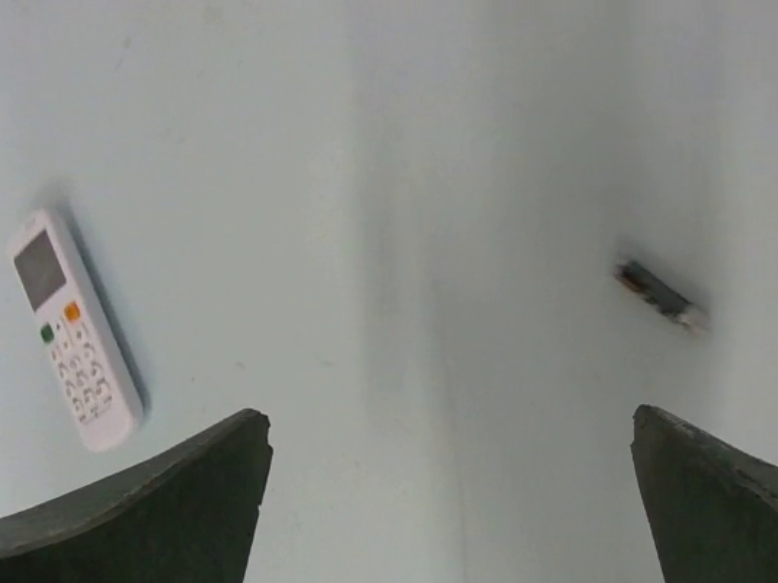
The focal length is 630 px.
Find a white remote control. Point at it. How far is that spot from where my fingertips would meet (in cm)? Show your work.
Where the fingertips would meet: at (449, 423), depth ~ 14.9 cm
White remote control: at (76, 333), depth ~ 35.1 cm
Forward = object depth - fingertip depth = 35.1 - 14.9 = 20.2 cm
Right of the fingertips ~ -21.1 cm
Down from the fingertips ~ -2.7 cm
Total distance = sqrt(forward**2 + right**2 + down**2) = sqrt(20.2**2 + (-21.1)**2 + (-2.7)**2) = 29.3 cm
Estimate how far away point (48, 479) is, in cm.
40.6
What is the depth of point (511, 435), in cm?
27.5
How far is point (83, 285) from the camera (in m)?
0.35
